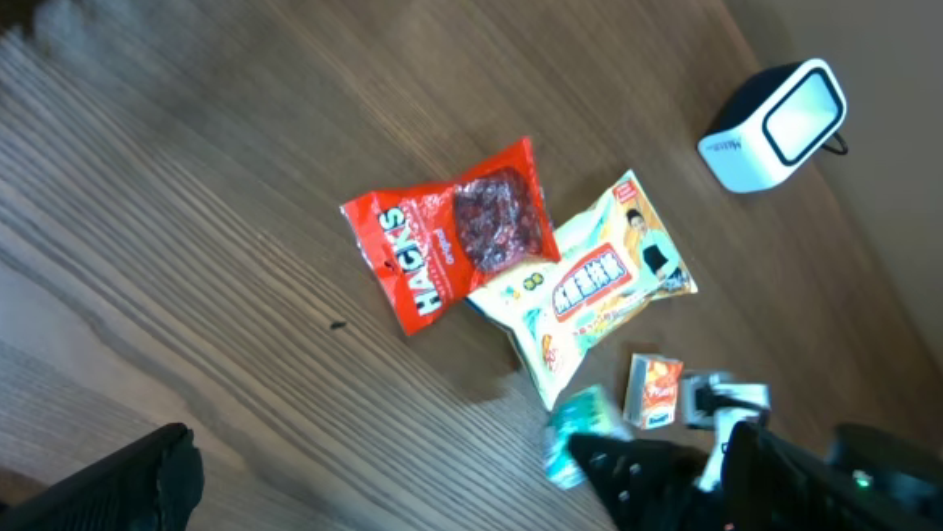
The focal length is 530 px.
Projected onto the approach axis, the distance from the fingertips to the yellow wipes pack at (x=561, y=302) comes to 338 mm.
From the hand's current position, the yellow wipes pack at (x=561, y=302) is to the right.
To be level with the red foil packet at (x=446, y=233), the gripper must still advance 309 mm.
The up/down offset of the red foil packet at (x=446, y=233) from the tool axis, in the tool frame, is 85 mm down.
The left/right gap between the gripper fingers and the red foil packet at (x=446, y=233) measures 13 mm to the left.
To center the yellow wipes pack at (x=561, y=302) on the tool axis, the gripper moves 88 mm to the right and 165 mm down.
